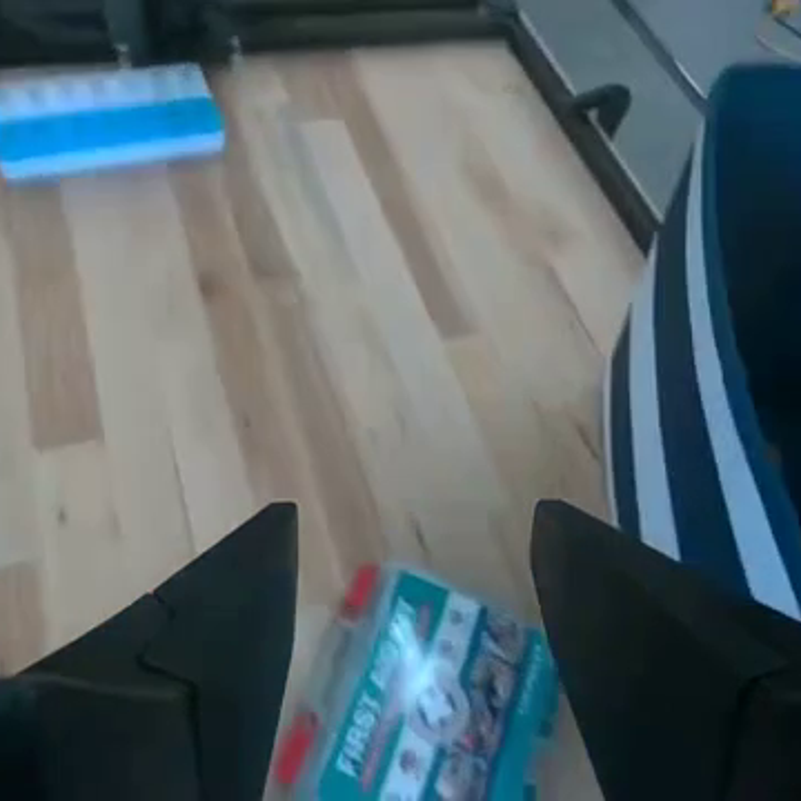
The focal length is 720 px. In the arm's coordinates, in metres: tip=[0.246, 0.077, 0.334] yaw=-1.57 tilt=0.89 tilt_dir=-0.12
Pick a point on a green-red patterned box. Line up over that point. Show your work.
Green-red patterned box: pixel (417, 681)
Spot straight below the gripper: (279, 740)
Offset right in the picture ≈ 0.071 m
Offset up in the picture ≈ 0.027 m
Picture right, in the arm's axes = (cos(yaw), sin(yaw)) = (cos(-1.57), sin(-1.57)) = (0.001, -1.000)
Picture up, in the arm's axes = (-sin(yaw), cos(yaw)) = (1.000, 0.001)
Move = offset right × picture right + offset up × picture up = 0.071 × (0.001, -1.000) + 0.027 × (1.000, 0.001) = (0.027, -0.071) m
Target = tip + move = (0.246, 0.077) + (0.027, -0.071) = (0.273, 0.006) m
Distance to move = √(0.027² + (-0.071)²) = 0.076 m
Lined up before the move (within 0.02 m)? 0.076 ≥ 0.02, so no
